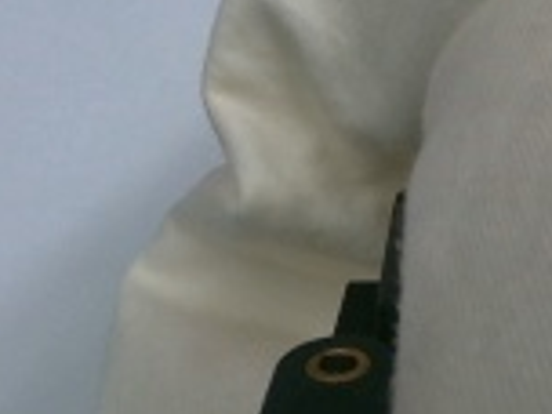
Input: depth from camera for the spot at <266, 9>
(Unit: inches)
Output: 5.2 in
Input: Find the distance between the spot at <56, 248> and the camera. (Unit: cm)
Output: 27.1 cm
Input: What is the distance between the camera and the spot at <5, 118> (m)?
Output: 0.296 m
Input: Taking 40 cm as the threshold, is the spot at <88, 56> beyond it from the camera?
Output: No
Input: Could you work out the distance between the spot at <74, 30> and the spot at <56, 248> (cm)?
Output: 8.7 cm
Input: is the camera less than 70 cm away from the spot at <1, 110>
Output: Yes
